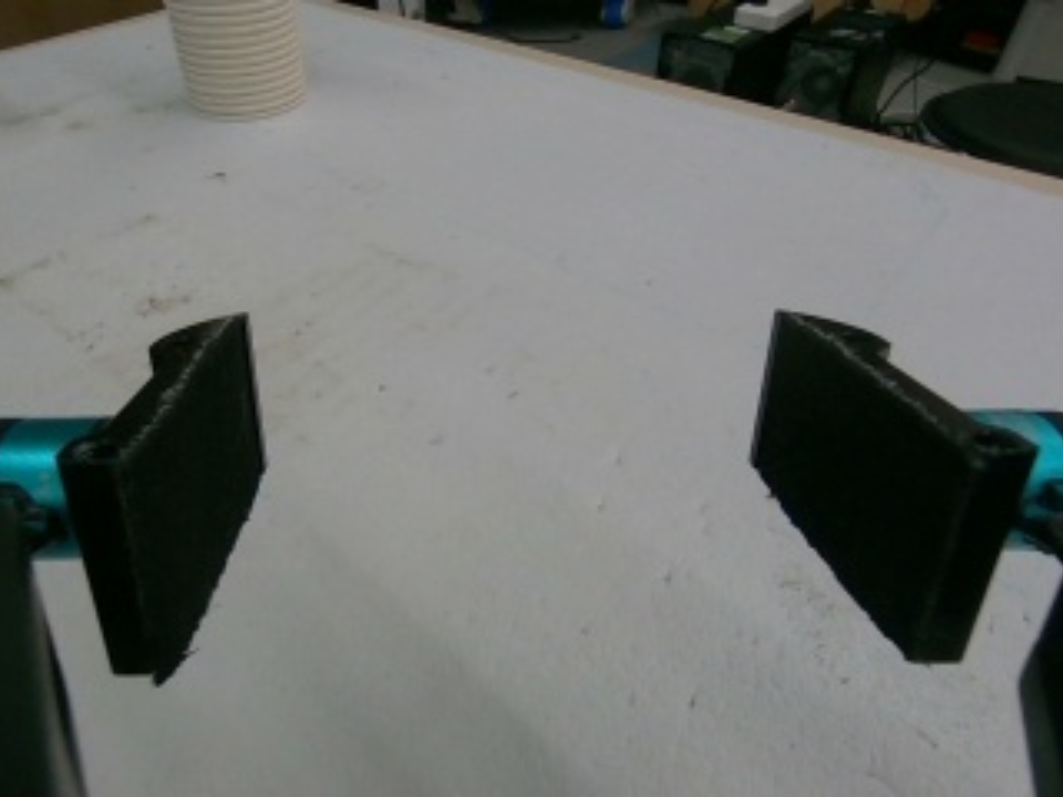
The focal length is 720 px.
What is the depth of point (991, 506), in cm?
7.5
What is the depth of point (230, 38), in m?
0.396
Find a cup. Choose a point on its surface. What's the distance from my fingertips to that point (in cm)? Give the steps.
Where the fingertips would meet: at (507, 452), depth: about 11.2 cm
Cup: at (234, 34), depth: about 39.5 cm
Forward = object depth - fingertip depth = 39.5 - 11.2 = 28.3 cm
Right of the fingertips: about -12.8 cm
Down from the fingertips: about -21.0 cm
Total distance = sqrt(forward^2 + right^2 + down^2) = sqrt(28.3^2 + (-12.8)^2 + (-21.0)^2) = 37.5 cm
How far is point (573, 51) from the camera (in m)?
2.454
